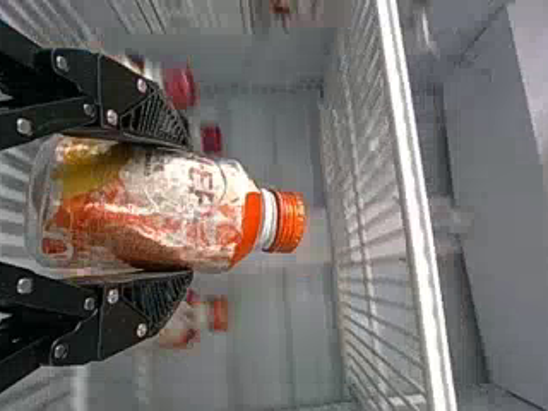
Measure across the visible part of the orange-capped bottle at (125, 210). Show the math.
Actual size ≈ 12.7 cm
Endpoints: (29, 200), (303, 229)
Apparent size = √((303 - 29)² + (229 - 200)²) = 276 px
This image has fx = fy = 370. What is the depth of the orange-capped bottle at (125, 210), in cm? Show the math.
Distance = focal length · actual size / apparent size = 370 · 12.7 / 276 = 17.0 cm
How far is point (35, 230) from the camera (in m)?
0.160
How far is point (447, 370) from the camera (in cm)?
20.6
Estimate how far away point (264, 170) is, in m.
0.586
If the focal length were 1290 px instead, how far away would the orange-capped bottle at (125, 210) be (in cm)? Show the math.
Distance = focal length · actual size / apparent size = 1290 · 12.7 / 276 = 59.4 cm
